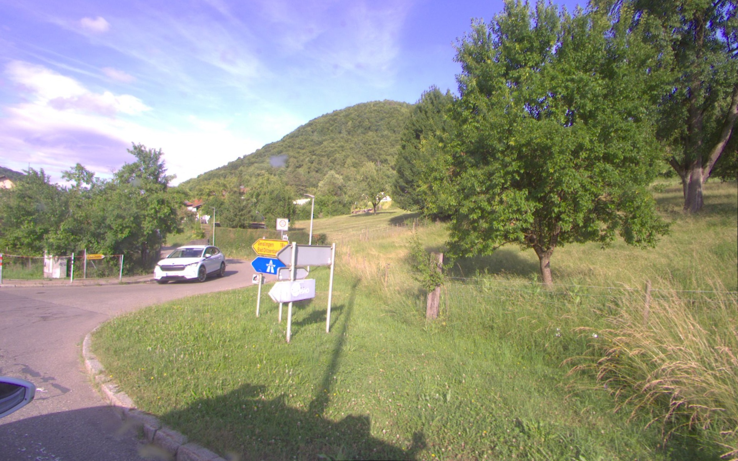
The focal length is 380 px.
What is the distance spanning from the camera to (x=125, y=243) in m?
18.0

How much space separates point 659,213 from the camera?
8.97 metres

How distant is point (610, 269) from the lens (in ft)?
43.3

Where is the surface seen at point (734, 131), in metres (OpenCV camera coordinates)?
(22.41, -6.27, 23.16)

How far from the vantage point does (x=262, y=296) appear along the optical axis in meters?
11.0

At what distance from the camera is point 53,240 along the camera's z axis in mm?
15843

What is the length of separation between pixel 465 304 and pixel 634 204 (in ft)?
13.2

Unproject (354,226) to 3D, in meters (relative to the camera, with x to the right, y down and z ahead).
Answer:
(-1.80, -1.20, 44.53)

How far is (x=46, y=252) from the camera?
1753cm

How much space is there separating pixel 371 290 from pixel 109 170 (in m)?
15.5

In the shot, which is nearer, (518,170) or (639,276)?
(518,170)

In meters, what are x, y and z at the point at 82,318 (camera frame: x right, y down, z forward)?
(-5.79, 1.57, 7.60)

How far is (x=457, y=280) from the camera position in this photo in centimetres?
1262

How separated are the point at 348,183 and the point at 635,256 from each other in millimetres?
51553

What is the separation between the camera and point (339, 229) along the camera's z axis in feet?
143

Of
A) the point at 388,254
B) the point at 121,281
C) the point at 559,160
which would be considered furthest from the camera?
the point at 388,254

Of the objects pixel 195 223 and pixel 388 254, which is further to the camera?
pixel 195 223

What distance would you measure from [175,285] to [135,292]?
2.67m

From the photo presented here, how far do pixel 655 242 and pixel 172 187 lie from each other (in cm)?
2165

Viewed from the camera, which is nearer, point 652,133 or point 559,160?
point 559,160

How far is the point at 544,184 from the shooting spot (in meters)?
9.68

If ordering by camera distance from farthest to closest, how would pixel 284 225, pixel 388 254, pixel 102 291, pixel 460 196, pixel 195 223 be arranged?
pixel 195 223 → pixel 284 225 → pixel 388 254 → pixel 102 291 → pixel 460 196

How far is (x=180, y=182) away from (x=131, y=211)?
4.24 metres
